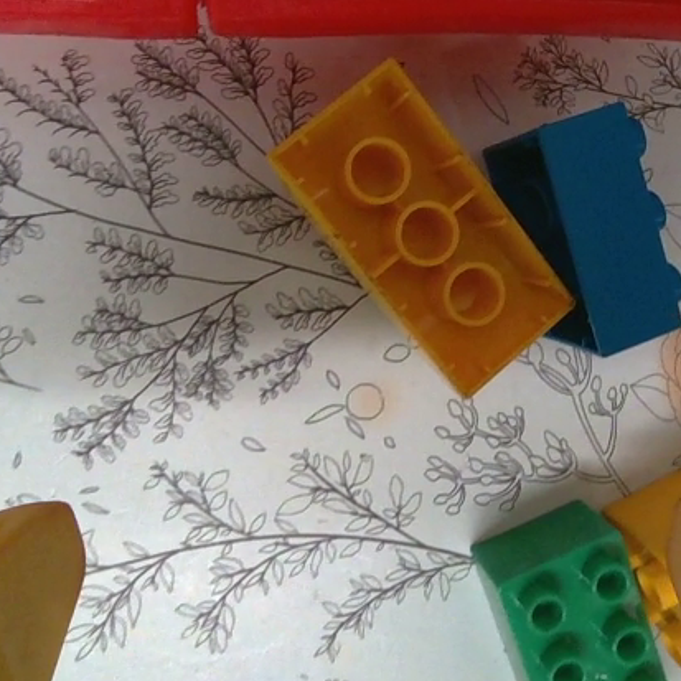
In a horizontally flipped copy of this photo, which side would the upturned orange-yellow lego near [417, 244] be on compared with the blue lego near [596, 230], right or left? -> right
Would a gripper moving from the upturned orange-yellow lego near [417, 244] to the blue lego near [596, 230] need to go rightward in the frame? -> yes
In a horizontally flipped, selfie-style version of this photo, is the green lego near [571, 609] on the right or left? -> left
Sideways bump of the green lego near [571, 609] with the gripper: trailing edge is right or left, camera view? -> left
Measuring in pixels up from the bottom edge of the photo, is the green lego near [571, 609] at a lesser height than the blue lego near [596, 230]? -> yes
